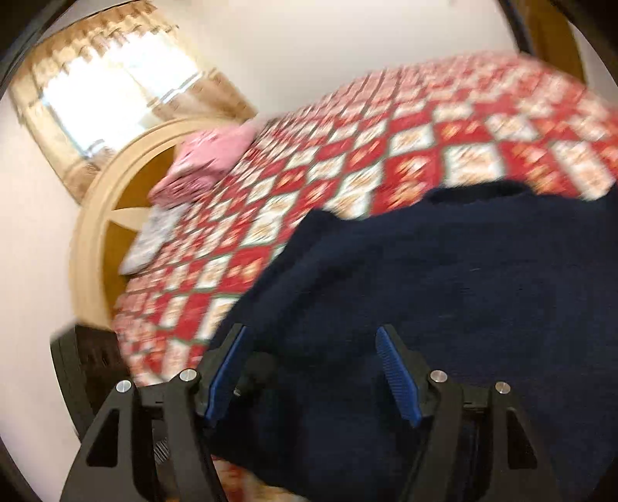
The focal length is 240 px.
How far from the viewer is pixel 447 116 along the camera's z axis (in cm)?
33.2

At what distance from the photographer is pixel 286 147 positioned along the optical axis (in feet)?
2.435

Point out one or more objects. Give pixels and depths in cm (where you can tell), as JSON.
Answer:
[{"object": "curved wooden headboard", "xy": [101, 216]}, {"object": "quilt", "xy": [348, 162], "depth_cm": 43.2}, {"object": "pink pillow", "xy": [209, 162], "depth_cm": 93.5}, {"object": "sweater", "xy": [444, 290], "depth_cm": 15.1}, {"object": "curtained window", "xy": [116, 89]}]

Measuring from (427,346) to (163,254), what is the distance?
0.937 meters

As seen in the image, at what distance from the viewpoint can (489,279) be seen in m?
0.134

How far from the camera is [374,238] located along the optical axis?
0.204 metres

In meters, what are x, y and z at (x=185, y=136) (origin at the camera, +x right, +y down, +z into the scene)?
(-0.820, -0.844, 1.225)

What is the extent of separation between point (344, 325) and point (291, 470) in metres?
0.119

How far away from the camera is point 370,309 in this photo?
0.175 meters

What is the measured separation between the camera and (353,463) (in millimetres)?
108

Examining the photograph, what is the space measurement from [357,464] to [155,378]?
1.435 feet

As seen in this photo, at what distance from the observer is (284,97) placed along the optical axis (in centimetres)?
167.0

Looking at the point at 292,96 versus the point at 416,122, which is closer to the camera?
the point at 416,122

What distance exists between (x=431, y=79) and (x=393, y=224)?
0.769 metres

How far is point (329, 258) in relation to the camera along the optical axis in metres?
0.210

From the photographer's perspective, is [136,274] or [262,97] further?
[262,97]

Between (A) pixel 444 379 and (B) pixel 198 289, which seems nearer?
(A) pixel 444 379

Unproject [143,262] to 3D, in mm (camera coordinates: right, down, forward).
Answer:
(-724, -16, 844)
